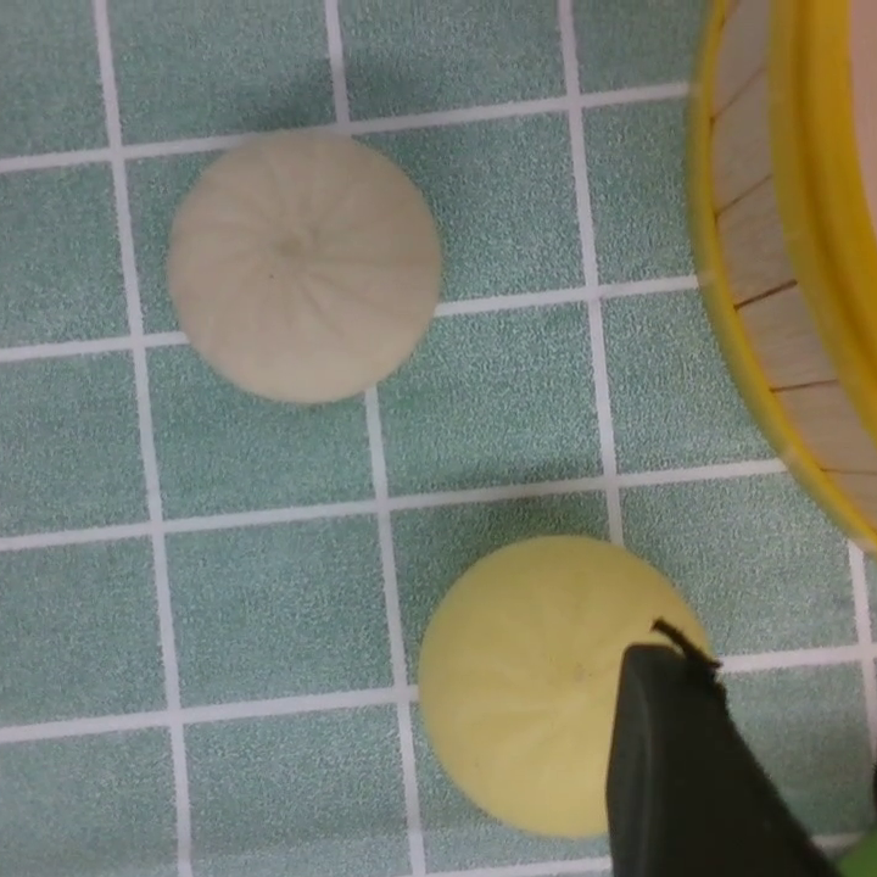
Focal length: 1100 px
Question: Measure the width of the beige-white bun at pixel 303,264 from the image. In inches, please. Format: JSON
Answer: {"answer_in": 2.0}

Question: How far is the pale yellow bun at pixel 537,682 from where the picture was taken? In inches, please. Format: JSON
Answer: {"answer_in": 7.4}

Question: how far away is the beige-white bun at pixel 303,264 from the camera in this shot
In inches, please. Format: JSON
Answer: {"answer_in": 7.5}

